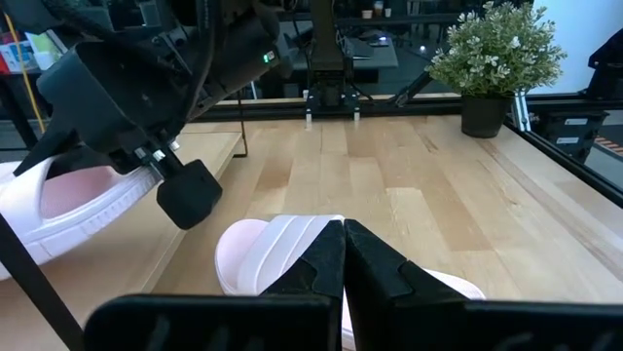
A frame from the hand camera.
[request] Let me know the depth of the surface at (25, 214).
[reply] about 209 mm
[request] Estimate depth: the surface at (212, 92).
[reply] about 229 mm
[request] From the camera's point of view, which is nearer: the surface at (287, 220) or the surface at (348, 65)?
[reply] the surface at (287, 220)
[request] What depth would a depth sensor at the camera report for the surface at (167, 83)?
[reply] about 213 mm
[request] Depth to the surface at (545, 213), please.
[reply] about 384 mm
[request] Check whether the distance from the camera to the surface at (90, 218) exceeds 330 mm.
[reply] nope
